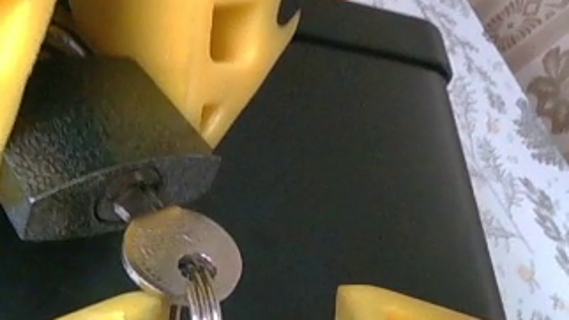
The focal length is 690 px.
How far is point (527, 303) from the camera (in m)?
0.409
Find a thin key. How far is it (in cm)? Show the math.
Pixel: (175, 236)
Edge pixels: (126, 231), (236, 279)
Span in the image = √((236 − 126)² + (279 − 231)²) = 120 px
Actual span ≈ 1.6 cm
Depth = focal length × actual span ÷ span in the image = 690 × 1.6 ÷ 120 = 9.2 cm
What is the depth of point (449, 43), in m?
0.526
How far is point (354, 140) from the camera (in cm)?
17.6
